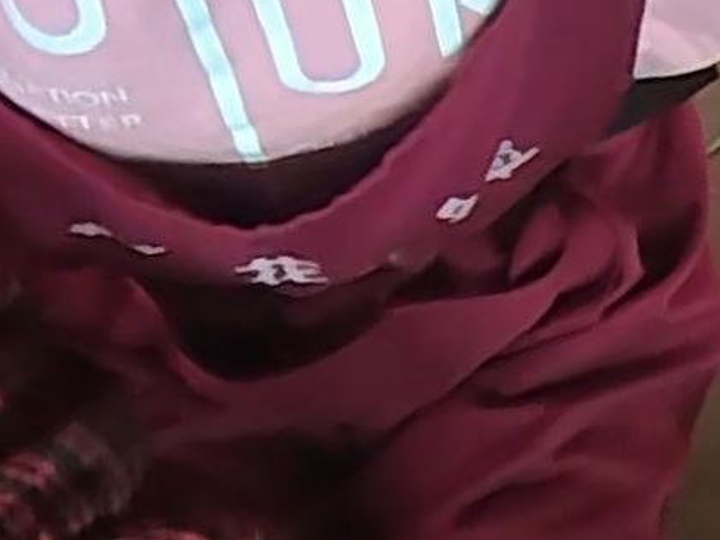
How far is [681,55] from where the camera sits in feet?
1.25

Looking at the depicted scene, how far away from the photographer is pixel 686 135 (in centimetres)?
55.8

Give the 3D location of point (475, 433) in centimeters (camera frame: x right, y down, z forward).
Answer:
(5.3, 7.4, 54.4)

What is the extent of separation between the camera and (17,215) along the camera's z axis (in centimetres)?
41.4

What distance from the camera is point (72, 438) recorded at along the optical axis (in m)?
0.37

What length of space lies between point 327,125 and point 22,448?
138mm

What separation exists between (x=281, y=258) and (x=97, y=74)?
12.3 centimetres

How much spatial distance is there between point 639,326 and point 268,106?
29.5 centimetres

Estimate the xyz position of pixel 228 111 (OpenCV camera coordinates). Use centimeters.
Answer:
(-3.0, -3.6, 29.1)

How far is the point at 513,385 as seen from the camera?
0.54 metres

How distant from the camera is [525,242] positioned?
52.1cm

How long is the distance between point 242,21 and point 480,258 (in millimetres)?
265

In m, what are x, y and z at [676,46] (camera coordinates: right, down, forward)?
(0.100, -0.070, 0.378)

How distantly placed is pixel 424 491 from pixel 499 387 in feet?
0.21

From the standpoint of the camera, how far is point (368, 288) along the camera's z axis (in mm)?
541

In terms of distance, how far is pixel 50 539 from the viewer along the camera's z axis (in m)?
0.35

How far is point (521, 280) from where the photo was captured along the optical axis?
1.714 feet
